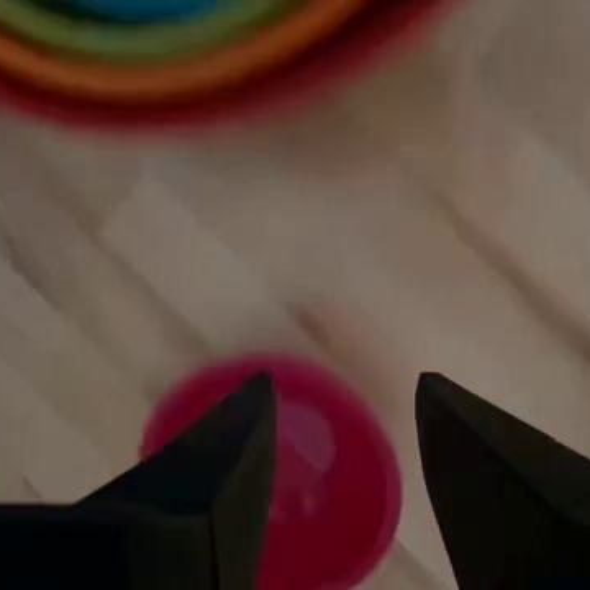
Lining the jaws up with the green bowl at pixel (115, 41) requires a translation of 10.3 centimetres to the left and 8.3 centimetres up.
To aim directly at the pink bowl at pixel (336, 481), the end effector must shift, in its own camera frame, down.
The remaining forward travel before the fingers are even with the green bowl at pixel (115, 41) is 19.7 centimetres.
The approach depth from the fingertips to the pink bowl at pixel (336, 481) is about 10.9 centimetres.
